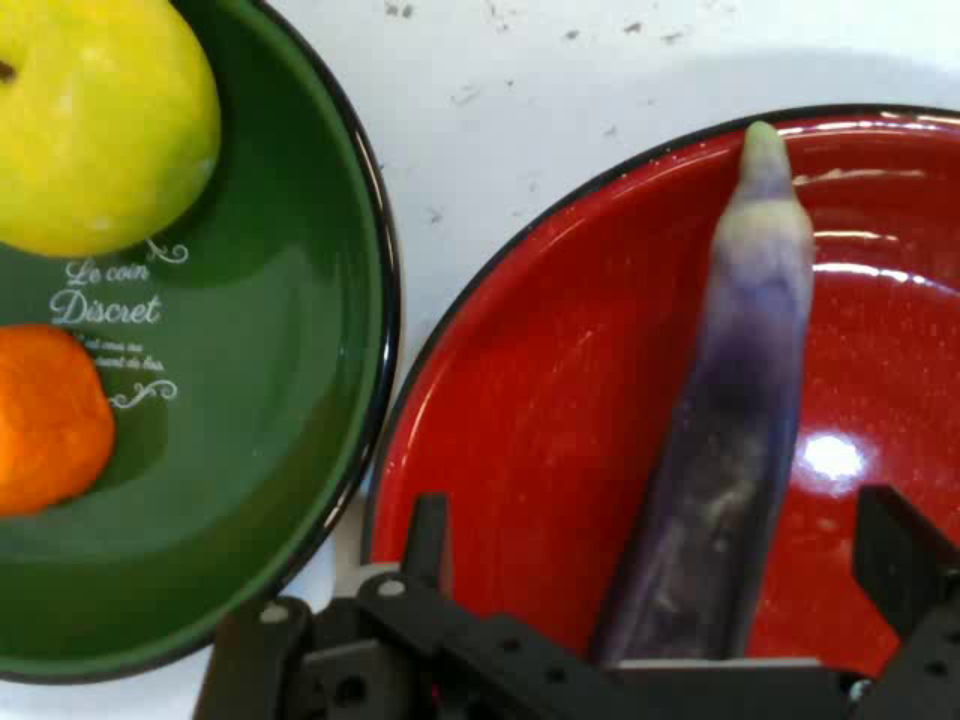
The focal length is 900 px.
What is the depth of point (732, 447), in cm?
22.4
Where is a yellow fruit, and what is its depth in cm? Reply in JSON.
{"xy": [92, 120], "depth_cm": 23.0}
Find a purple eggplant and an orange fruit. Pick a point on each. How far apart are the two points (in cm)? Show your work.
Purple eggplant: at (735, 405), depth ≈ 22.4 cm
Orange fruit: at (45, 420), depth ≈ 26.7 cm
Difference across the image ≈ 19.0 cm
Depth difference = 26.7 − 22.4 = 4.3 cm
Straight-line distance = √(difference across the image² + depth difference²) = √(19.0² + 4.3²) = 19.5 cm
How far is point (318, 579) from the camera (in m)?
0.289
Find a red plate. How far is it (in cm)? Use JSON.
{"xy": [539, 420], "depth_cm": 27.3}
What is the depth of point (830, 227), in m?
0.256
